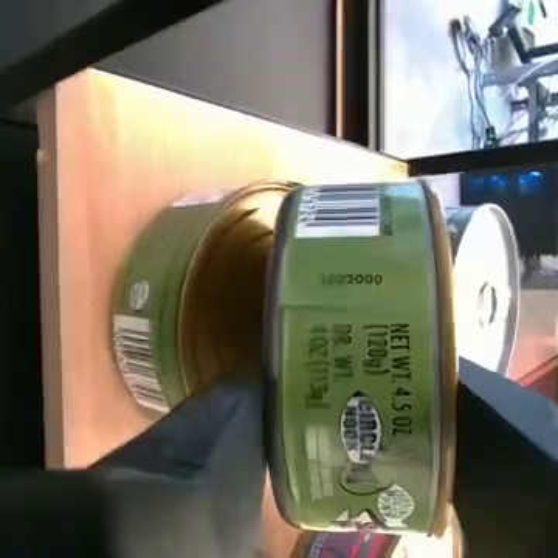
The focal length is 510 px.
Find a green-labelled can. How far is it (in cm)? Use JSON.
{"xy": [361, 354], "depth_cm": 8.3}
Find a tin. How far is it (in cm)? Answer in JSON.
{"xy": [189, 285], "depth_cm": 12.7}
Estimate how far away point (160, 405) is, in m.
0.14
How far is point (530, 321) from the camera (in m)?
3.66
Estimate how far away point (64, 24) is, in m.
0.17
